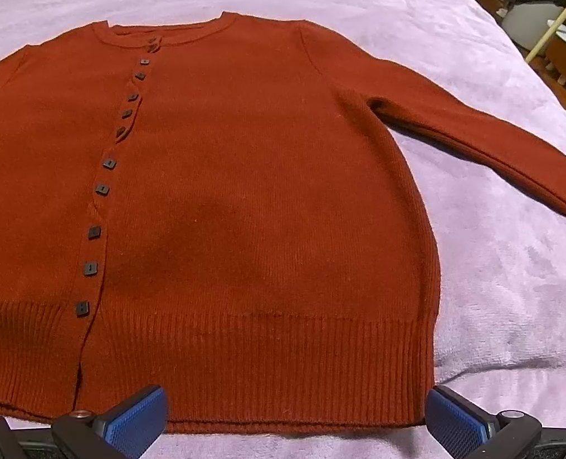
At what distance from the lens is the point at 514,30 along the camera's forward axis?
1917 mm

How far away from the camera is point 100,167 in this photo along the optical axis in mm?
311

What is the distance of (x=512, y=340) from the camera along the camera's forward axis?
25.0 cm

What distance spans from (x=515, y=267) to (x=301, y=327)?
0.174 metres

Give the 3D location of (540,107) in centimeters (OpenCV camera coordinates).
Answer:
(35.2, -18.5, 48.3)

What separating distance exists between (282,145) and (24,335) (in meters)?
0.244

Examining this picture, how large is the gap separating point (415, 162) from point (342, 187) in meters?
0.086

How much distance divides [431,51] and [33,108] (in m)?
0.502

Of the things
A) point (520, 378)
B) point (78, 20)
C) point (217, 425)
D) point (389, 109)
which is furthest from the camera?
point (78, 20)

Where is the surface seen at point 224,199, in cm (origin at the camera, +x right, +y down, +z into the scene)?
(-4.2, -2.2, 29.7)

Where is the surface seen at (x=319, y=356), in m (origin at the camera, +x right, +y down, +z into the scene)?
(0.022, 0.075, 0.237)

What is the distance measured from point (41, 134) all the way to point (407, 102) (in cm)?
35.9

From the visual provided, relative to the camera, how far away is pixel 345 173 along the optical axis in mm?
329

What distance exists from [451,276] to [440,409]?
0.175 meters

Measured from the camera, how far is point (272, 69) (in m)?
0.428

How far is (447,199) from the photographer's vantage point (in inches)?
12.80

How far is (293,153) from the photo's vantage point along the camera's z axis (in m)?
0.338

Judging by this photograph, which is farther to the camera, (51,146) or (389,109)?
(389,109)

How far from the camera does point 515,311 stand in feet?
0.846

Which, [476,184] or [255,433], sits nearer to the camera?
[255,433]

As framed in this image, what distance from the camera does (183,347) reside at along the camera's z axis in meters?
0.232

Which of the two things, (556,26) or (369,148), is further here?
(556,26)

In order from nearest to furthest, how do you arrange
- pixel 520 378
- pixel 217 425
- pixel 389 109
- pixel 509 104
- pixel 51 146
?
pixel 217 425 → pixel 520 378 → pixel 51 146 → pixel 389 109 → pixel 509 104
